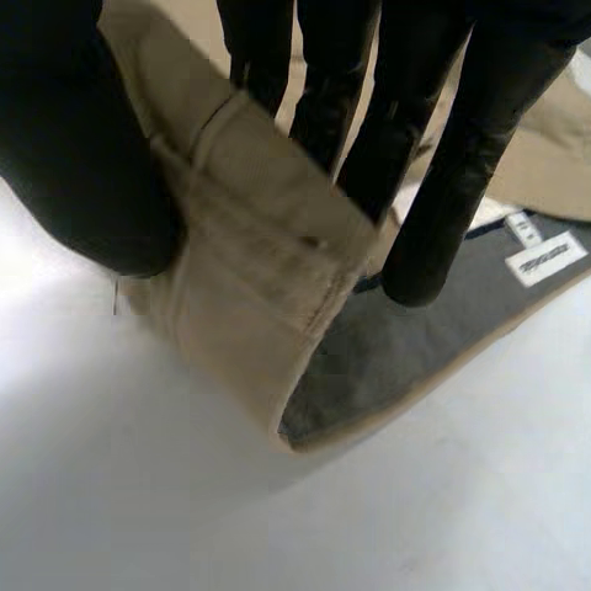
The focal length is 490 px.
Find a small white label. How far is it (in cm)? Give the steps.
Position in the image: (541, 261)
Edges: (539, 244), (554, 273)
Span in the image = √((554 - 539)² + (273 - 244)²) = 33 px
Physical span ≈ 1.7 cm
Distance from the camera = focal length × physical span / span in the image = 490 × 1.7 / 33 = 25.2 cm
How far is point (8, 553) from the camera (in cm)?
10.8
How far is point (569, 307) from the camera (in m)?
0.23
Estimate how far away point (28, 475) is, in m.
0.12
